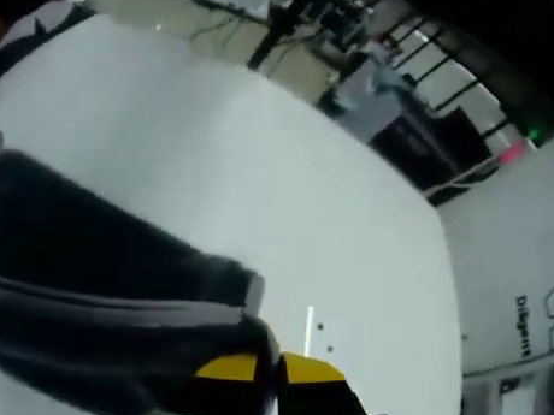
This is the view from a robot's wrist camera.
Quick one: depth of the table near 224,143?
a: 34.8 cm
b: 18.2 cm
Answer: a
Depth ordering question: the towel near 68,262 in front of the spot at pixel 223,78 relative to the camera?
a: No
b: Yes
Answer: b
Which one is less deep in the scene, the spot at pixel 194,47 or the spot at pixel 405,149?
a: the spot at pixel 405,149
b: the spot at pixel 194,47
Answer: b
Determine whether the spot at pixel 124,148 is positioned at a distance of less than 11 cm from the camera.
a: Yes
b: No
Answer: b
